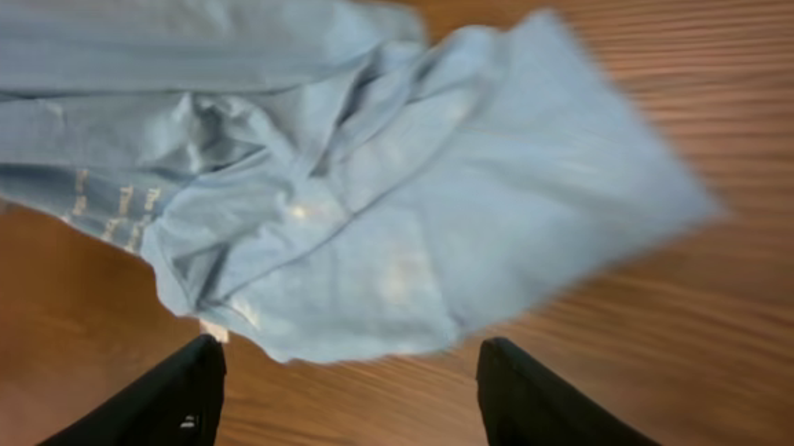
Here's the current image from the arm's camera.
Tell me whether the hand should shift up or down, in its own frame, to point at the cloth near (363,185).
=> down
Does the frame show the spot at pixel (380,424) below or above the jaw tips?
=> below
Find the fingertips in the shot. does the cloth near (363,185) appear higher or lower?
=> higher
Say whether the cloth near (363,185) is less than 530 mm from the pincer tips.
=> yes
